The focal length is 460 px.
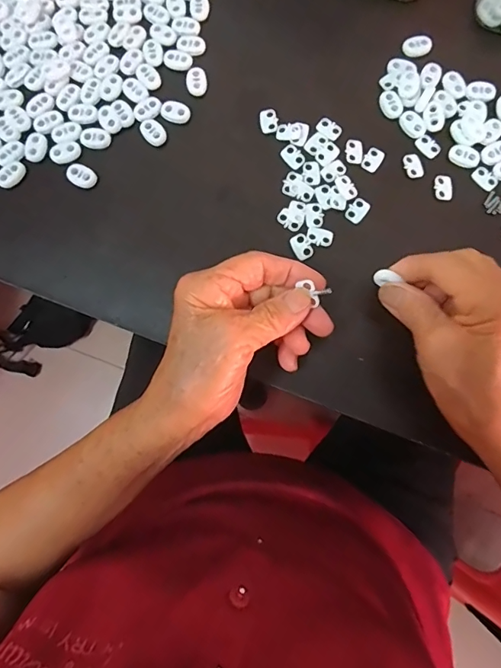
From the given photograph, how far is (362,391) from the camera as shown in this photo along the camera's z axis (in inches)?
12.23

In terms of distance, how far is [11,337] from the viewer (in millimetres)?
1066

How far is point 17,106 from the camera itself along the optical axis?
1.104 feet

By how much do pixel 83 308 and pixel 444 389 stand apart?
242 mm

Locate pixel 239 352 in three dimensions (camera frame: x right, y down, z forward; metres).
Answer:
(-0.006, 0.009, 0.250)

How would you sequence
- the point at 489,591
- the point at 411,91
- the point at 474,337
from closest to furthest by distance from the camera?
the point at 474,337
the point at 411,91
the point at 489,591

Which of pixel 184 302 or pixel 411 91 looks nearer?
pixel 184 302

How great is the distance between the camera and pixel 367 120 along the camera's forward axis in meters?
0.33

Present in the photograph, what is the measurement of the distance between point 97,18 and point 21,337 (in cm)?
86.2

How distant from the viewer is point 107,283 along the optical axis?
32.6cm

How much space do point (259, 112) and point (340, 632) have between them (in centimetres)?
34.1

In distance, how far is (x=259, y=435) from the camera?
886 mm

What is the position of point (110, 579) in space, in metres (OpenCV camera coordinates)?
(-0.081, 0.141, 0.286)

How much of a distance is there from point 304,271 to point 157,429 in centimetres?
12.5

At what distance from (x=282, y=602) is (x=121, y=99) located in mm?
360

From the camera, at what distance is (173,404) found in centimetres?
25.5

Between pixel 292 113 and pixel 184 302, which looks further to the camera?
pixel 292 113

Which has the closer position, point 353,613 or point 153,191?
point 353,613

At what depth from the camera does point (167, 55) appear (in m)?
0.34

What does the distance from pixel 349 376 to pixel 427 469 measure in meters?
0.23

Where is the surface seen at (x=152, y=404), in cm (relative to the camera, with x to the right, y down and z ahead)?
(-5.5, 3.8, 26.2)

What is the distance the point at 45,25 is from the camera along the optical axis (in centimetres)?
34.1

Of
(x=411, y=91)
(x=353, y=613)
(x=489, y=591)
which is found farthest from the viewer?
(x=489, y=591)
